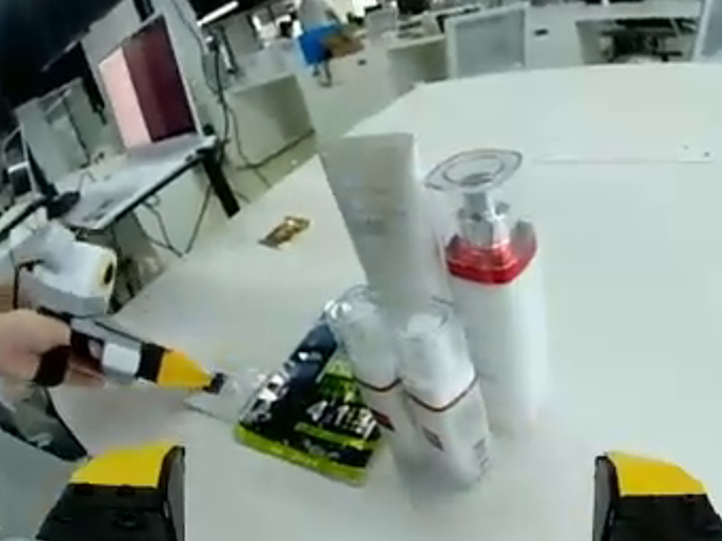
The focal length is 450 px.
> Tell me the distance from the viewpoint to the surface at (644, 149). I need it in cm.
I'd say 49.5 centimeters.
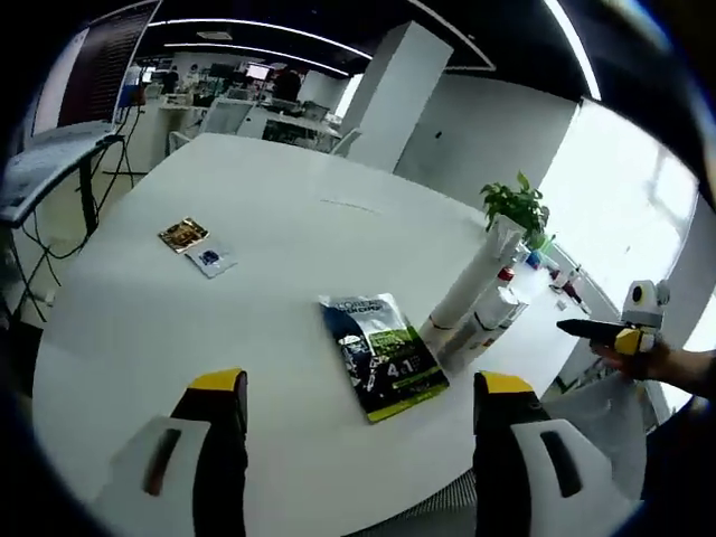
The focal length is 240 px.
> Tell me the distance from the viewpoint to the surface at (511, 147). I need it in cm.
I'd say 211.7 centimeters.
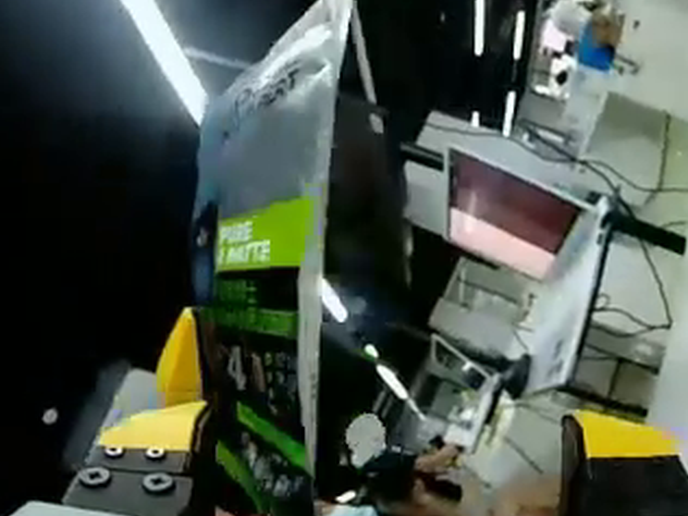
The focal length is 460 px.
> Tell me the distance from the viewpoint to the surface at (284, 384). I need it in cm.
I'd say 12.4 centimeters.
